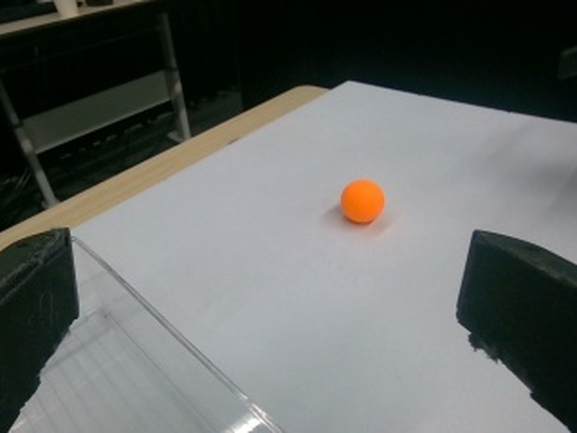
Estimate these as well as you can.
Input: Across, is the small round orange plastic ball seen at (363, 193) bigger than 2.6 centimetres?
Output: Yes
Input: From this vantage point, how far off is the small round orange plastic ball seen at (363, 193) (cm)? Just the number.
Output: 36.3
